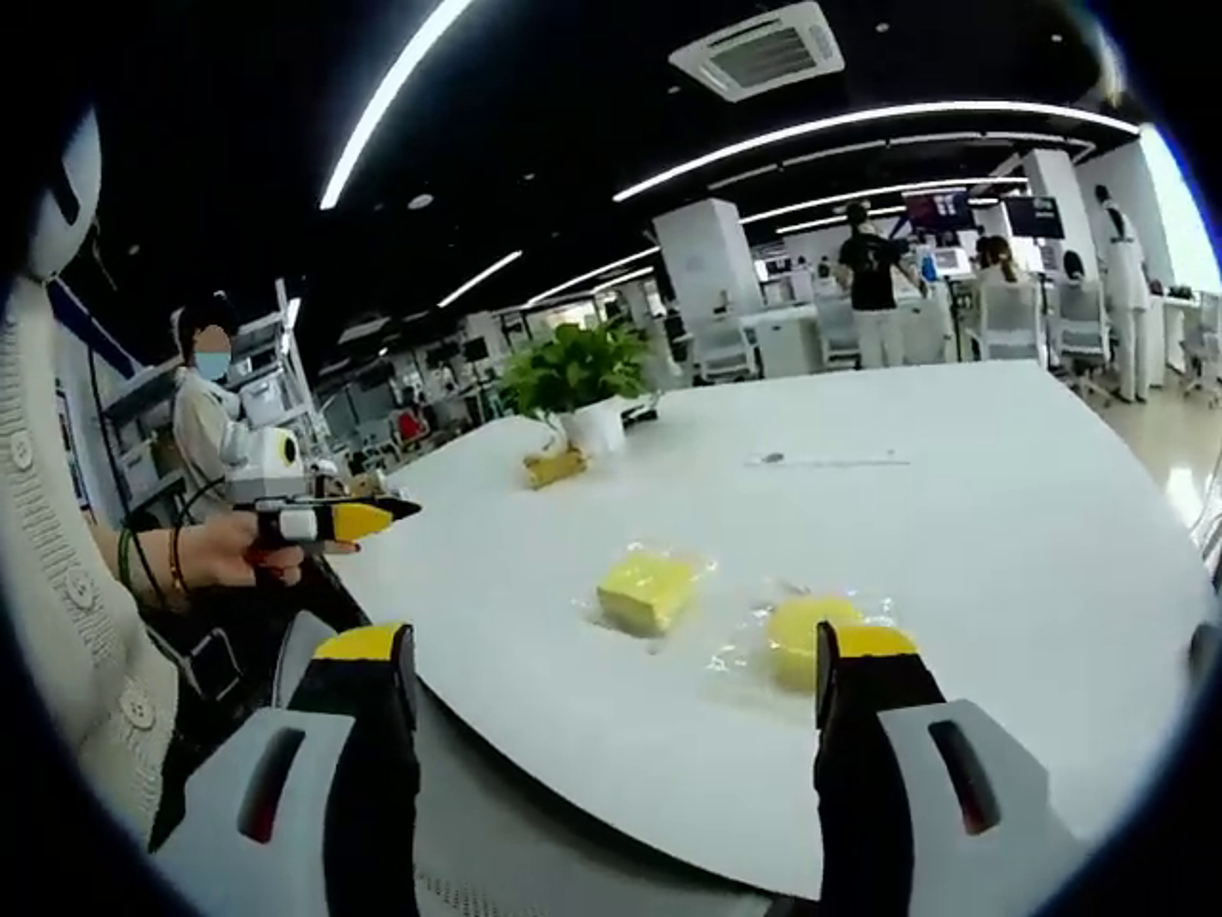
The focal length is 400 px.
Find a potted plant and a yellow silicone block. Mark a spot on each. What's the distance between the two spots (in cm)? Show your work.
Potted plant: pixel (575, 377), depth ~ 84.7 cm
Yellow silicone block: pixel (646, 587), depth ~ 39.3 cm
Gap in the image plane ~ 31.8 cm
Depth gap = 84.7 - 39.3 = 45.4 cm
Straight-line distance = sqrt(gap in the image plane**2 + depth gap**2) = sqrt(31.8**2 + 45.4**2) = 55.4 cm
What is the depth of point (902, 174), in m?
3.927
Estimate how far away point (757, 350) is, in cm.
330.5
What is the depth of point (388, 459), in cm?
554.8
